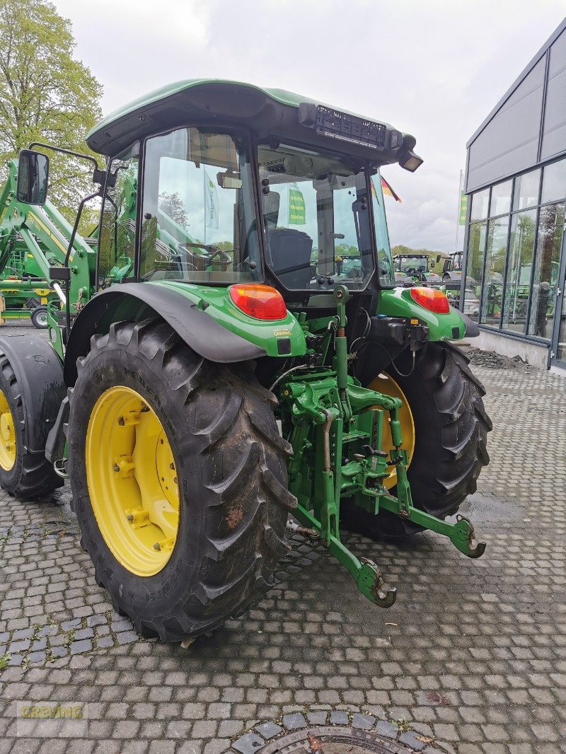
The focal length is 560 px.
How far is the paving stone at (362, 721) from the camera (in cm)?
219.6
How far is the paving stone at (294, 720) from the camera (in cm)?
218.4
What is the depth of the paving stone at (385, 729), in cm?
216.4
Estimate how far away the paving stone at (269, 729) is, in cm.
213.7
